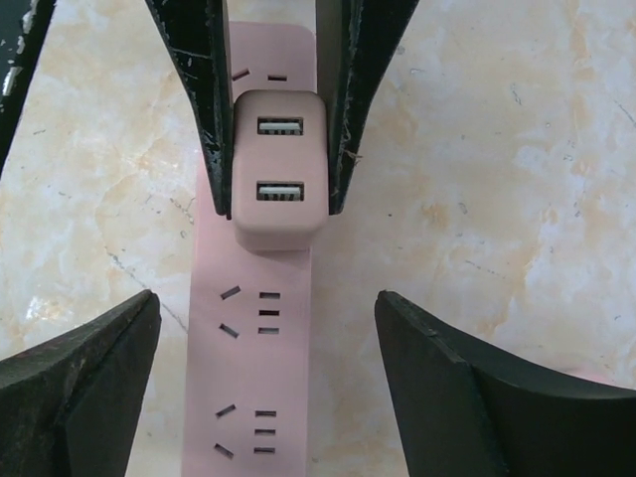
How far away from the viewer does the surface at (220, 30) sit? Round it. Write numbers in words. nine centimetres
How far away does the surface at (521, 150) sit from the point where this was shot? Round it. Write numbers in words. twenty-two centimetres
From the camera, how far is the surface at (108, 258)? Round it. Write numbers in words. twenty centimetres
